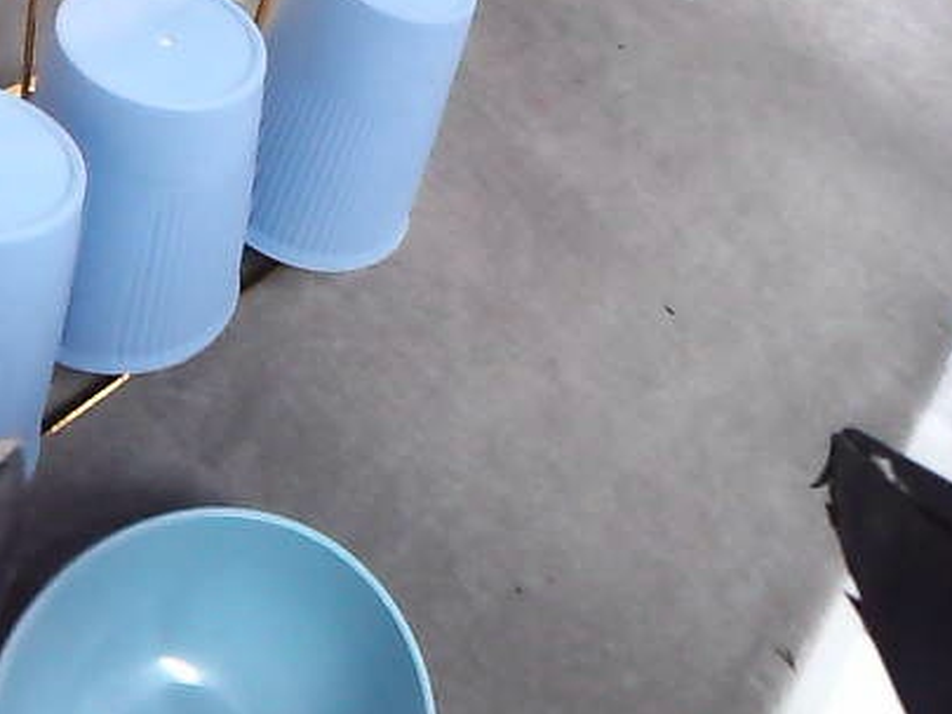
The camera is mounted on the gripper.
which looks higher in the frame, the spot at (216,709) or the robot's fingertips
The robot's fingertips.

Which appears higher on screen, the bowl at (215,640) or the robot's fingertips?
The robot's fingertips.

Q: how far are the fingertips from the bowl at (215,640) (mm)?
239 mm.

